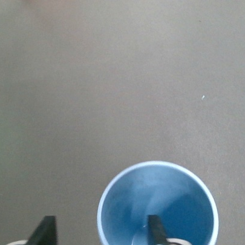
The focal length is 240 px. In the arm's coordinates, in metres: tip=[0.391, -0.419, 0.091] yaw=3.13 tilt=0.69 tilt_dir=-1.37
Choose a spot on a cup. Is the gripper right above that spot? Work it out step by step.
Cup: pixel (178, 202)
Where the gripper would land: (102, 236)
Offset right in the picture ≈ 0.056 m
Offset up in the picture ≈ 0.024 m
Picture right, in the arm's axes = (cos(yaw), sin(yaw)) = (cos(3.13), sin(3.13)) = (-1.000, 0.012)
Picture up, in the arm's axes = (-sin(yaw), cos(yaw)) = (-0.012, -1.000)
Move = offset right × picture right + offset up × picture up = 0.056 × (-1.000, 0.012) + 0.024 × (-0.012, -1.000) = (-0.056, -0.023) m
Goal = tip + move = (0.391, -0.419) + (-0.056, -0.023) = (0.335, -0.442) m
Distance to move = √((-0.056)² + (-0.023)²) = 0.061 m
Lined up (within 0.02 m)? 0.061 ≥ 0.02, so no
